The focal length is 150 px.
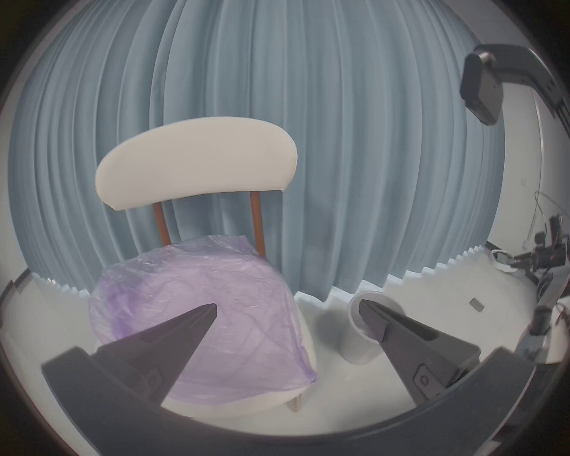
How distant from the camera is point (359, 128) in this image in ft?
1.623

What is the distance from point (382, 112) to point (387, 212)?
450 millimetres

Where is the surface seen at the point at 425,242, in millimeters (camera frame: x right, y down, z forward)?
(904, 92, 778)

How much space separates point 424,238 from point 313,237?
77.5cm

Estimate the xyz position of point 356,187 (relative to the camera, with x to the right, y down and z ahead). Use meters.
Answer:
(0.291, -0.163, 0.579)

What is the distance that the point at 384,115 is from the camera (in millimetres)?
424

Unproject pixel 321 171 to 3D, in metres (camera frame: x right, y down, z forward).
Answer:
(0.136, -0.209, 0.546)

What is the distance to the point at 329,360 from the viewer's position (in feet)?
1.587

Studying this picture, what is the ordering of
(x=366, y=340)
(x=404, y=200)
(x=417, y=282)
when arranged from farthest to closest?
1. (x=417, y=282)
2. (x=404, y=200)
3. (x=366, y=340)

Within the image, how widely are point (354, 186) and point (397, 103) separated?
1.498ft

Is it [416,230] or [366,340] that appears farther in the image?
[416,230]

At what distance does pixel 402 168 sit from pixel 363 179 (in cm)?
23.0

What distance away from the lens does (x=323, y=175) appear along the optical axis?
1.799 ft

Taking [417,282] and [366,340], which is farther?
[417,282]

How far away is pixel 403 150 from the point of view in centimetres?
53.1

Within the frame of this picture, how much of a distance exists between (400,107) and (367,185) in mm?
417

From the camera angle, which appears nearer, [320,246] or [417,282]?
[320,246]

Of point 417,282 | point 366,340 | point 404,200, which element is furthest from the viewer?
point 417,282

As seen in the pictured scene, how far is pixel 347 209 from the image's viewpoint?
2.091 feet

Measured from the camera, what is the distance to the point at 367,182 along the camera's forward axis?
0.548 m

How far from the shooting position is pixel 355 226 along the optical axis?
64.0 cm

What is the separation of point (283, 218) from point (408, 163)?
60.4cm

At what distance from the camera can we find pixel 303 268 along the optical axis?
745 mm
